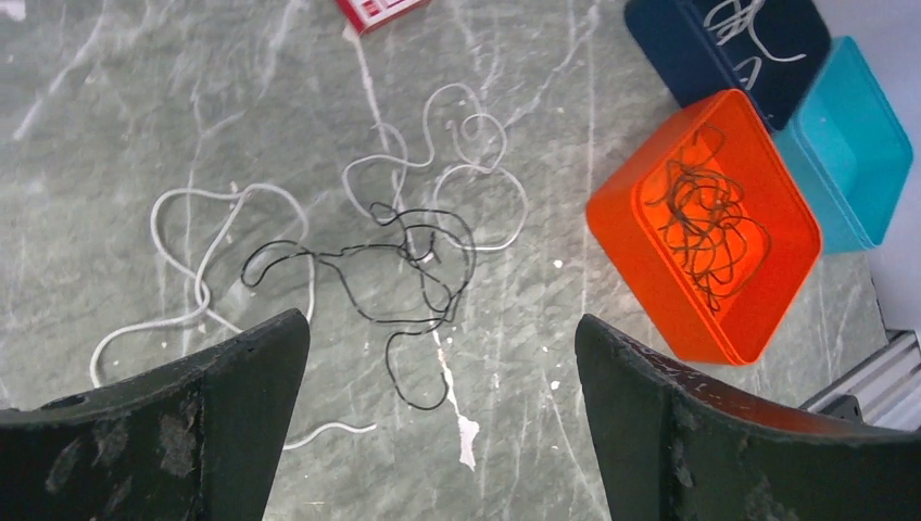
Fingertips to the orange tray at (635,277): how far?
287mm
